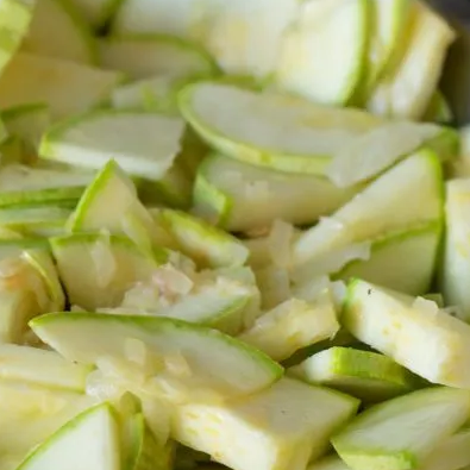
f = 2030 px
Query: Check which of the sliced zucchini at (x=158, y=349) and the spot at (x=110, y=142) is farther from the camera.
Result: spot at (x=110, y=142)
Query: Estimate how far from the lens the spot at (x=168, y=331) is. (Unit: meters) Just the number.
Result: 0.407
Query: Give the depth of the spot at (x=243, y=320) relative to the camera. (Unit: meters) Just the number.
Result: 0.425
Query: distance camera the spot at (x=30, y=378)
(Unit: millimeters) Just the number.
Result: 407
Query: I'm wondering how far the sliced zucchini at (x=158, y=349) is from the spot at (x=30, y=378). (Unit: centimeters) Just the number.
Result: 2.7
